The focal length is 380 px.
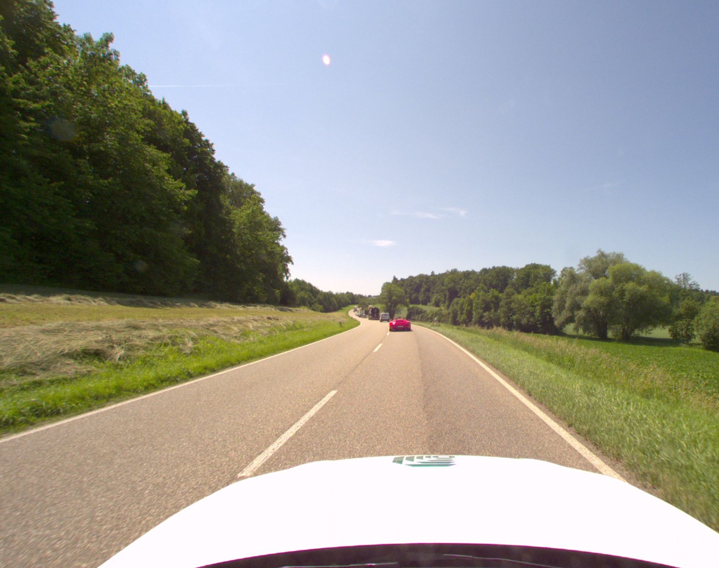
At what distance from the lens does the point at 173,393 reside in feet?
27.2

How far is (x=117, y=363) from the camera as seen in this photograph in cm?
1153

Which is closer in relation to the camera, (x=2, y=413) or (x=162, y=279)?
(x=2, y=413)

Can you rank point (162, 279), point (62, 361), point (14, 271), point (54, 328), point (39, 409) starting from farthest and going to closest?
point (162, 279) > point (14, 271) > point (54, 328) > point (62, 361) > point (39, 409)

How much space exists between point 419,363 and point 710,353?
79.3m

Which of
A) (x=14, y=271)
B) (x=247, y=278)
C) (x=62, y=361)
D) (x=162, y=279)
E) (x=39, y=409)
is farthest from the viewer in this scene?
(x=247, y=278)

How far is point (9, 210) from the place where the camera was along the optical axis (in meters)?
23.7

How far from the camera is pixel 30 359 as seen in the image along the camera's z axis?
9.75 metres

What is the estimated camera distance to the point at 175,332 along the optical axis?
52.7ft

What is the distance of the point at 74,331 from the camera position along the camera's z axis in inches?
478

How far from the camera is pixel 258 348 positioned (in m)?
16.6

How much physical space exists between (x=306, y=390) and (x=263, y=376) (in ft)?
8.18

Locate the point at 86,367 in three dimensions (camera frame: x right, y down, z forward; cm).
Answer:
(-654, 206, 1051)

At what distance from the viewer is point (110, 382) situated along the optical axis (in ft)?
28.4

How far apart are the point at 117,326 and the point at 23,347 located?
3.88 m

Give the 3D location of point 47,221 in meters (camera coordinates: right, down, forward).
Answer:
(-15.94, -3.09, 23.26)

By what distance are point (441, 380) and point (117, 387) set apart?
6.63 m

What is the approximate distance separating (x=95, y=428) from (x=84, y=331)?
7.80 m

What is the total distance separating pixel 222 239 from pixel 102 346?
1514 inches

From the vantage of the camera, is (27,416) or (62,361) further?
(62,361)

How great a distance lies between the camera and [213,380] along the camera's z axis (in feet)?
32.3

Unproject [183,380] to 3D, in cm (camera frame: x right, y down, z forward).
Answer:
(-423, 239, 1018)

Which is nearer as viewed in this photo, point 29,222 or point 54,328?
point 54,328
